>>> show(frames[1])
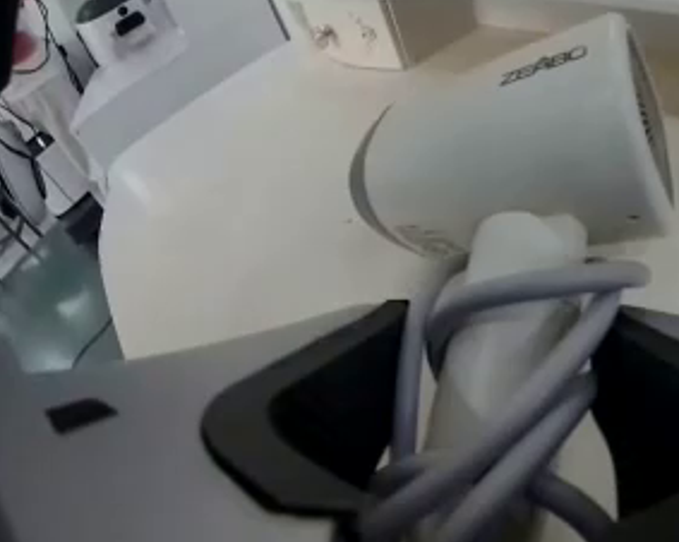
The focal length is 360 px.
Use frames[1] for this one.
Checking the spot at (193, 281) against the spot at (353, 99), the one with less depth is the spot at (193, 281).
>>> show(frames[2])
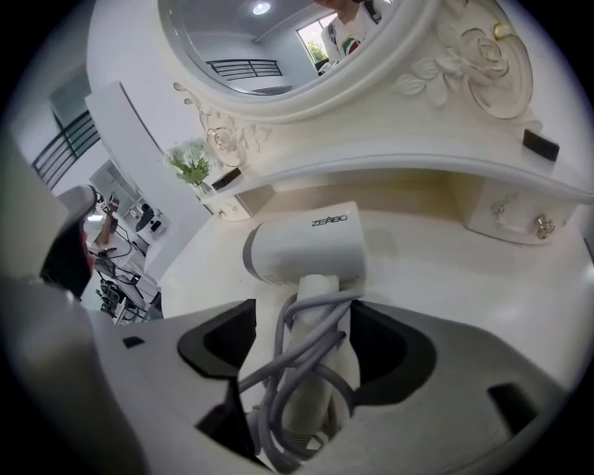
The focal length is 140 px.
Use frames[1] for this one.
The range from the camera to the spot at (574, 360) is 77 millimeters.
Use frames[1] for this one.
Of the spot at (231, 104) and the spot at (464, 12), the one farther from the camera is the spot at (231, 104).
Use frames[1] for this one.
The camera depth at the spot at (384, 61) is 297 millimeters.
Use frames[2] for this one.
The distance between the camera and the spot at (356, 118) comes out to 164 millimeters.
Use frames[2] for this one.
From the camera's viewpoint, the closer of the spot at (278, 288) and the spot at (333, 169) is the spot at (333, 169).
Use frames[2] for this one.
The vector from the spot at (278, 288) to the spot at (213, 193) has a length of 320 millimeters.
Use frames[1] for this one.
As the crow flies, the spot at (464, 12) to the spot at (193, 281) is 325 millimeters.
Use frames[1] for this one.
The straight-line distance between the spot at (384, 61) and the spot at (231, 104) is 207 millimeters.
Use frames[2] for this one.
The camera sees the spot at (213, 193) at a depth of 336 millimeters.
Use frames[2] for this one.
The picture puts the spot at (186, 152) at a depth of 301 millimeters.
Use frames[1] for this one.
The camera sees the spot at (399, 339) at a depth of 111 millimeters.
